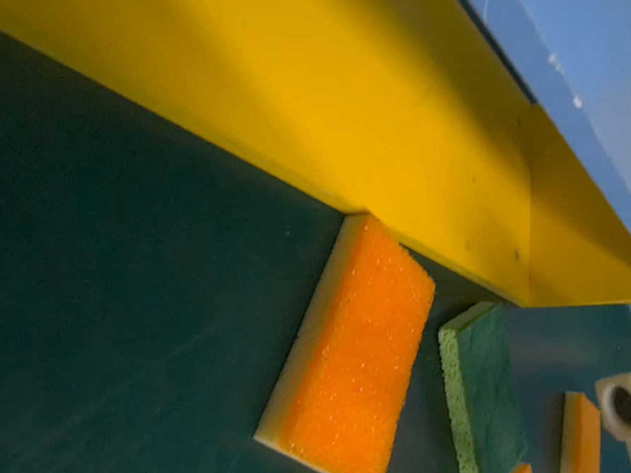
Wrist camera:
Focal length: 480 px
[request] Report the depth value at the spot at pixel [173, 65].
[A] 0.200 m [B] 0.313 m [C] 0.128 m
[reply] [A] 0.200 m
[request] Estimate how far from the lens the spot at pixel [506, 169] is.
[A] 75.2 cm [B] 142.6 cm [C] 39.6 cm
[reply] [C] 39.6 cm
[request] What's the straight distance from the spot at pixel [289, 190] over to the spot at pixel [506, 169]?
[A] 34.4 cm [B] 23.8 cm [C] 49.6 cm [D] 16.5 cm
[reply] [B] 23.8 cm
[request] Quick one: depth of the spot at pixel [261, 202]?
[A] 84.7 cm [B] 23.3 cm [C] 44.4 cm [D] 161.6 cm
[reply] [B] 23.3 cm
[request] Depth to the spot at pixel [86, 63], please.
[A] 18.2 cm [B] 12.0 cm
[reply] [A] 18.2 cm
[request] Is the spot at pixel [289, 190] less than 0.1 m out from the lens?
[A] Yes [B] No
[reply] [B] No
